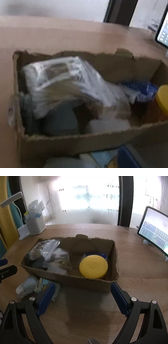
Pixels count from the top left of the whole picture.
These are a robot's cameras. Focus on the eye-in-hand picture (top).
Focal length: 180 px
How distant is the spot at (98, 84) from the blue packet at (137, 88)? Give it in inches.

They're about 4.0 in apart.

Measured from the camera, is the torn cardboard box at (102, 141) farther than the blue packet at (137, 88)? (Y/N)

N

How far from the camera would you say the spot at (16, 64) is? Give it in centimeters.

19.5 cm, roughly.

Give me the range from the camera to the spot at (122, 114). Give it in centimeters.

22.9 cm or so.

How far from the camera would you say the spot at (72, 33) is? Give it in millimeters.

Its depth is about 436 mm.

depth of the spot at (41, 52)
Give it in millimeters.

343 mm from the camera.

